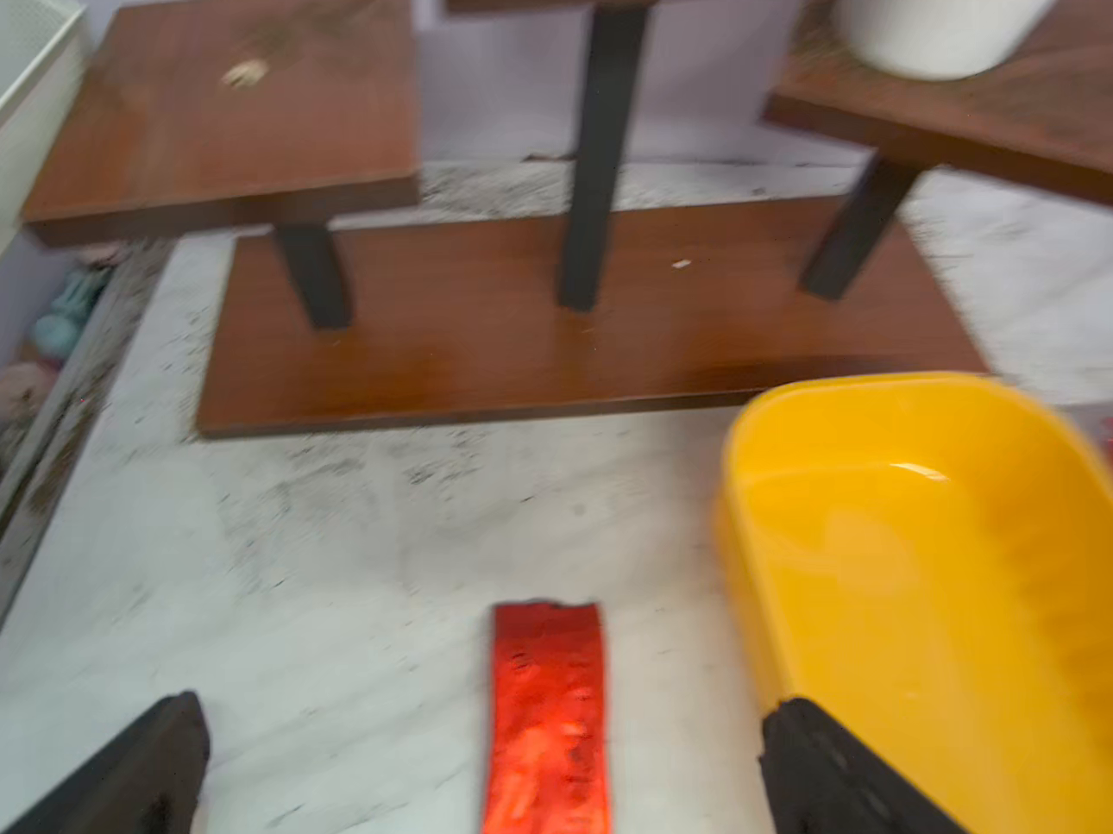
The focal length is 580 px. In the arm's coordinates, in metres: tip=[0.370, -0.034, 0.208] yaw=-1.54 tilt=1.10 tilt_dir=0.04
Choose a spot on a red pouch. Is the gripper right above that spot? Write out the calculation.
Red pouch: at (545, 742)
Where the gripper would land: (507, 809)
Gap right in the image ≈ 0.018 m
Gap up in the image ≈ 0.022 m
Image right, in the arm's axes = (cos(yaw), sin(yaw)) = (cos(-1.54), sin(-1.54)) = (0.031, -1.000)
Image up, in the arm's axes = (-sin(yaw), cos(yaw)) = (1.000, 0.031)
Move = gap right × image right + gap up × image up = 0.018 × (0.031, -1.000) + 0.022 × (1.000, 0.031) = (0.023, -0.017) m
Goal = tip + move = (0.370, -0.034) + (0.023, -0.017) = (0.393, -0.051) m
Length of the move = √(0.023² + (-0.017)²) = 0.029 m
Lined up (within 0.02 m)? 0.029 ≥ 0.02, so no
